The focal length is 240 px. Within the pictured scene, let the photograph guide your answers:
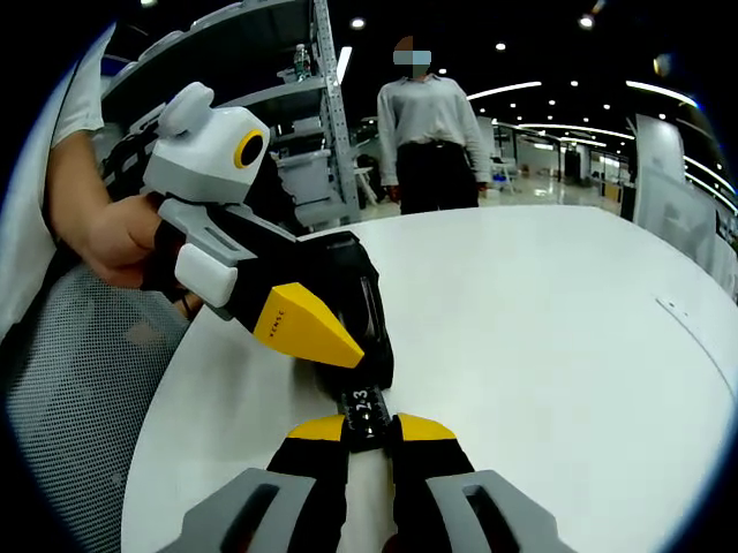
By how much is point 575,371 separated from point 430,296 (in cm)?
16.5

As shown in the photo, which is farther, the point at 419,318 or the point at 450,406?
the point at 419,318

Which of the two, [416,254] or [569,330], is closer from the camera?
[569,330]

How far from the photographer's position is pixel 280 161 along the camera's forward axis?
1.087 meters

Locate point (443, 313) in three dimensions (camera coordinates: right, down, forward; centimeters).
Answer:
(6.7, 2.3, 22.6)

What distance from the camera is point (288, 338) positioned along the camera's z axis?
0.112m

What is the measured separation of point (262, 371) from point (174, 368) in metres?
0.127

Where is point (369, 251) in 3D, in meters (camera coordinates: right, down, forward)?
(-0.006, -0.063, 0.400)

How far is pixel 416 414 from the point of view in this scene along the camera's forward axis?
5.51 inches

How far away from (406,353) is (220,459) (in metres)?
0.166

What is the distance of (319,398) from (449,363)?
9.9cm

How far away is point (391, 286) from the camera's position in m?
0.287

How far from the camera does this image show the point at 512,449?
101 mm

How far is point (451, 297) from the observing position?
24.7 centimetres

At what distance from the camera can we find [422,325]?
0.217 meters

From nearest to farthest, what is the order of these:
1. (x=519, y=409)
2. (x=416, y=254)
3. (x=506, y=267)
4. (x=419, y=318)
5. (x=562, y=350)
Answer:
(x=519, y=409)
(x=562, y=350)
(x=419, y=318)
(x=506, y=267)
(x=416, y=254)

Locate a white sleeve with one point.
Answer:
(80, 93)

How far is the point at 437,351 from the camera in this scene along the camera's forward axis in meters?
0.185
